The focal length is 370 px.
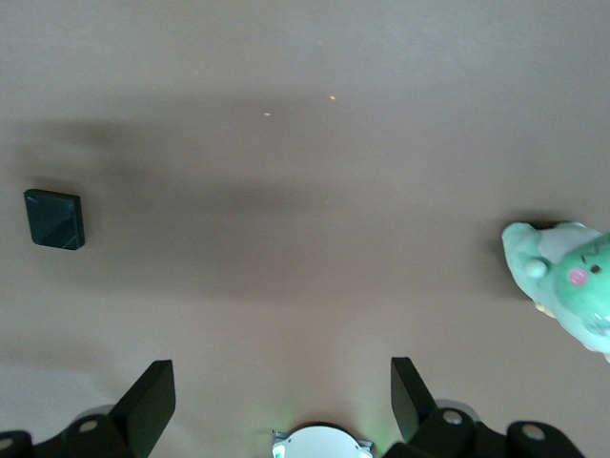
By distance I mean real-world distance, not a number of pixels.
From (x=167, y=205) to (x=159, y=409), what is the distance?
1.393 ft

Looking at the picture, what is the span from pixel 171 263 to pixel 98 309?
16.6 cm

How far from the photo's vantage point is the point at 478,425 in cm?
10.4

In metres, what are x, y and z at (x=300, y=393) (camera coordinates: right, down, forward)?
(-0.011, 0.287, 0.647)

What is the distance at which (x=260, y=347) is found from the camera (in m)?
0.612

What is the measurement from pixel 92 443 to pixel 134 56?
465 mm

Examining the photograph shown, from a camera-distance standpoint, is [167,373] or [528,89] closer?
[167,373]

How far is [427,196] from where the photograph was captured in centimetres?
48.6

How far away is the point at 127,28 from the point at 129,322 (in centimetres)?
43.9

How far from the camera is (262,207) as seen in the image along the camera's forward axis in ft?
1.679

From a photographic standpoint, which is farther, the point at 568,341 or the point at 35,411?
the point at 35,411

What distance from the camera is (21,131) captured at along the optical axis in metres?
0.493

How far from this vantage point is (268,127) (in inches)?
18.37

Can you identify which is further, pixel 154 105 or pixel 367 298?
pixel 367 298

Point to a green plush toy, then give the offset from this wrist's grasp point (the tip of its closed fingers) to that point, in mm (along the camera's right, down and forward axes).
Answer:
[569,282], offset (277, -7, 207)

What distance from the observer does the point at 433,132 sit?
0.453 meters

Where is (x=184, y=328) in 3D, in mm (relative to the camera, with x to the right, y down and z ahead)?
(-203, 162, 608)

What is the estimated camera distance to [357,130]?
0.460 meters
